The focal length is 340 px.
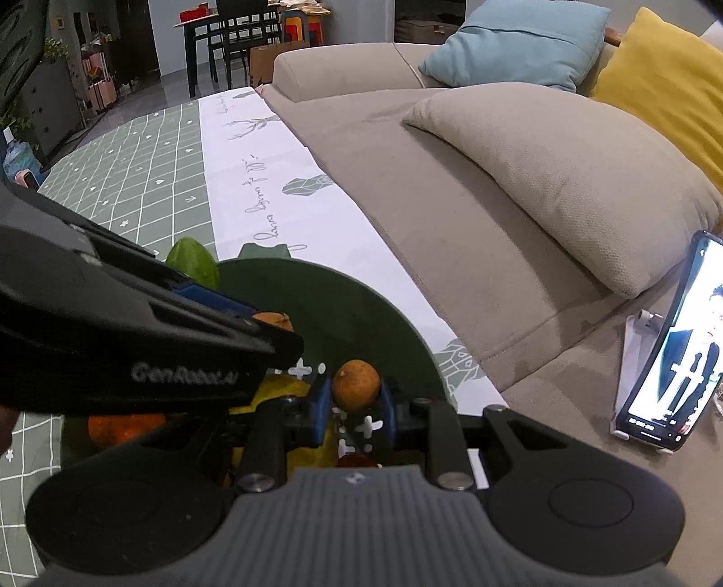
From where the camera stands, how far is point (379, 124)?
501mm

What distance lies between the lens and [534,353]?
0.865 feet

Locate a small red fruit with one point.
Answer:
(355, 460)

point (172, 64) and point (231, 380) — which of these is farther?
point (172, 64)

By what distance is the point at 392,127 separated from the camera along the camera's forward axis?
1.611 feet

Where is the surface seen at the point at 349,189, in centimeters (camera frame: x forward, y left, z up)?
(37.9, 0.9, 13.4)

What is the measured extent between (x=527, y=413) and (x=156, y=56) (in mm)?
5620

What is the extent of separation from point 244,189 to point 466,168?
283 millimetres

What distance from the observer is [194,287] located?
0.443 feet

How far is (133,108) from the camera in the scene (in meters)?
2.442

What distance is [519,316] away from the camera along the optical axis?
10.86 inches

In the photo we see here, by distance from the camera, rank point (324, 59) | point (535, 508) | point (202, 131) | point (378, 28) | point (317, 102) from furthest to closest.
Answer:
point (378, 28) → point (324, 59) → point (317, 102) → point (202, 131) → point (535, 508)

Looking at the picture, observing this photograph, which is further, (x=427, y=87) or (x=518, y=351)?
(x=427, y=87)

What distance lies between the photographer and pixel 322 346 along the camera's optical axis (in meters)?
0.213

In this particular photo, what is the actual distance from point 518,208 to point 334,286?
0.900 ft

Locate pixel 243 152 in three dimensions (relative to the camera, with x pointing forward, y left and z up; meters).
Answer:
(0.461, 0.174, 0.232)

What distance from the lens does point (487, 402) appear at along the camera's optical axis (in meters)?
0.211

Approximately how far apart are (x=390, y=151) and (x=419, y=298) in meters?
0.266
